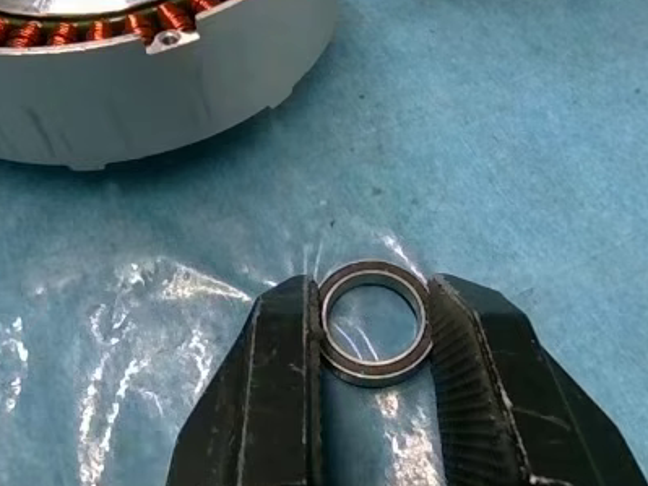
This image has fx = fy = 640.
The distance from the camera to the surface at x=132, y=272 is 10.7 centimeters.
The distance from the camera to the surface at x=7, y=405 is 9.5 centimeters.
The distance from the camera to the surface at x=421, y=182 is 11.8 centimeters.
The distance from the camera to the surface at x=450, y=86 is 13.1 centimeters.
